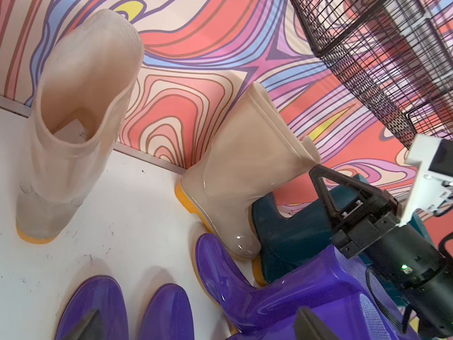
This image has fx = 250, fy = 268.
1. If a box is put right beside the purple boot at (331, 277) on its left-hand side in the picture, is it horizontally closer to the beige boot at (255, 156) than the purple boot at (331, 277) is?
yes
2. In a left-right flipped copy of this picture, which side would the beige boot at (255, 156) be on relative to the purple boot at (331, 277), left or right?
right
